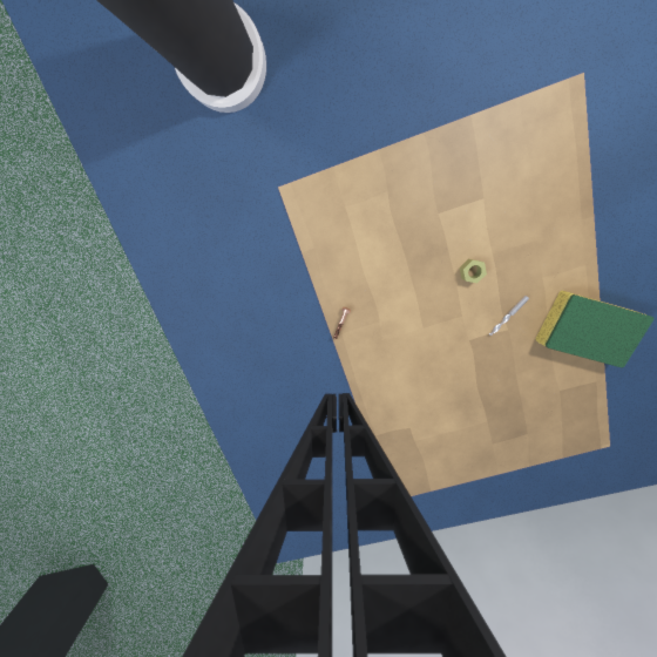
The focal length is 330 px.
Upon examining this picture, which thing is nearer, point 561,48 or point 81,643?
point 561,48

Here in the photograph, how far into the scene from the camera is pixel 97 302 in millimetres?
1129

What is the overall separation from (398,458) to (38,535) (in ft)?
6.139

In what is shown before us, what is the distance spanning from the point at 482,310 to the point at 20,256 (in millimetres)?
1383

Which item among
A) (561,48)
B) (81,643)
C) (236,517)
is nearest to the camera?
(561,48)

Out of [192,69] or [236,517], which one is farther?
[236,517]

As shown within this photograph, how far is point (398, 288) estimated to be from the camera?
1.382ft

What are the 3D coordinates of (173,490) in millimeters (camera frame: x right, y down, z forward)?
(-658, 688, 1403)

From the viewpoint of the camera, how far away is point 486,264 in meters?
0.411

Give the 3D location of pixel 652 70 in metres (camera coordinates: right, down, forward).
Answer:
(0.338, -0.269, 0.346)

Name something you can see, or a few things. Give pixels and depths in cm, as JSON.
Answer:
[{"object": "nut", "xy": [479, 272], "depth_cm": 40.7}, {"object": "bolt", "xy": [341, 322], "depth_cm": 42.8}, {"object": "sponge", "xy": [593, 329], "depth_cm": 40.9}]

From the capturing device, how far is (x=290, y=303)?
1.413ft

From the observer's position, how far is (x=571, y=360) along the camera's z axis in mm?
454

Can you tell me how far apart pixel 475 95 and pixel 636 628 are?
2.551 ft

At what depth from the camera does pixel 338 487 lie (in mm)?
532

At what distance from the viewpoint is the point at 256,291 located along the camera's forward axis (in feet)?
1.397

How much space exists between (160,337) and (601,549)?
1.285 m

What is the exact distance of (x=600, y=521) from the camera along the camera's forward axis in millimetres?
649
